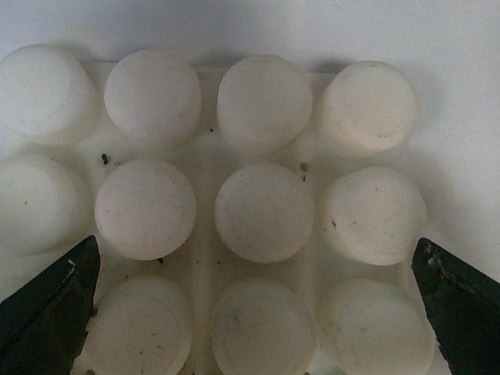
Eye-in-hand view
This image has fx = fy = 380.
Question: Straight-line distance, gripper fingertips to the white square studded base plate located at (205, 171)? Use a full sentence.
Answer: Distance from the claw tips to the white square studded base plate located at (205, 171) is estimated at 27 millimeters.

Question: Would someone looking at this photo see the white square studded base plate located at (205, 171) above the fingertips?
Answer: Yes.

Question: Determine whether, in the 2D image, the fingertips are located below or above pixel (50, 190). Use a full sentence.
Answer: The fingertips appear below pixel (50, 190) in the 2D image.

